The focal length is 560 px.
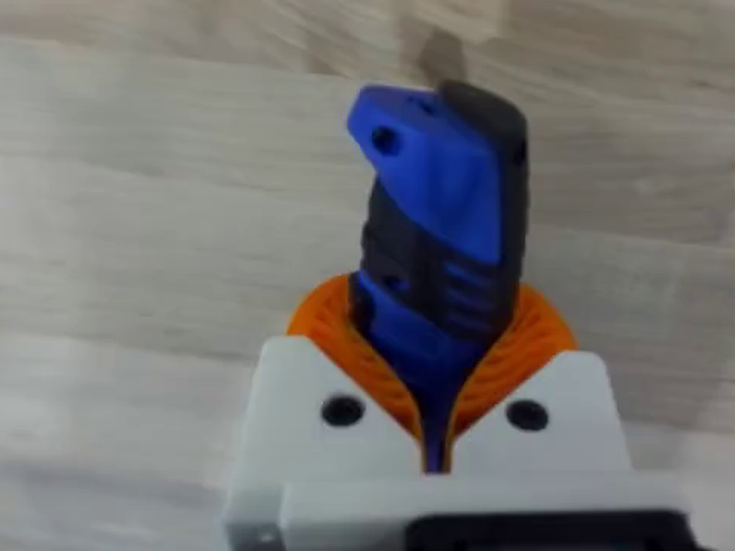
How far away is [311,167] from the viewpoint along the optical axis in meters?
0.216

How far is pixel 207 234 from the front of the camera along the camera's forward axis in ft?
0.788

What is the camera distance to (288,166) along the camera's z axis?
0.217 meters

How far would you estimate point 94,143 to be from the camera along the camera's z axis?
0.226 meters

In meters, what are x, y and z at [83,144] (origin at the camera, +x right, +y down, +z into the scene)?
(-0.110, -0.051, 0.227)

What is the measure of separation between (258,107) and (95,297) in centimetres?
12.6

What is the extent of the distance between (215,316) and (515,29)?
0.573 ft

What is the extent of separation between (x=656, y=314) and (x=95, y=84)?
0.774ft

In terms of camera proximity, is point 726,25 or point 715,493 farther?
point 715,493

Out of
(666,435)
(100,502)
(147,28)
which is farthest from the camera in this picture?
(100,502)

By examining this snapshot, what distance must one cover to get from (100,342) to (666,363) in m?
0.263

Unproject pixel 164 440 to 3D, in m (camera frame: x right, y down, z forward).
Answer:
(-0.107, 0.088, 0.310)

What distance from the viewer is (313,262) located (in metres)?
0.239

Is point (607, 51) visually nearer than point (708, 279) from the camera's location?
Yes

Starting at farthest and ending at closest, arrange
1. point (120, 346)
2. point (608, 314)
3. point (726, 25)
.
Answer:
point (120, 346) → point (608, 314) → point (726, 25)

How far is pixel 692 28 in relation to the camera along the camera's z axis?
6.63 inches

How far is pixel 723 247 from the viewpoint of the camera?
205mm

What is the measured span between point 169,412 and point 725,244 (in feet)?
0.886

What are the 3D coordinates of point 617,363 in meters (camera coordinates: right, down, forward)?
(0.111, 0.039, 0.240)

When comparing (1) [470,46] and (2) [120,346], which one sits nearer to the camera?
(1) [470,46]

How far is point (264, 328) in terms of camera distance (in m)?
0.260

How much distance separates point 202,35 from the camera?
0.196 m

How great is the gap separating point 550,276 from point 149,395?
207mm
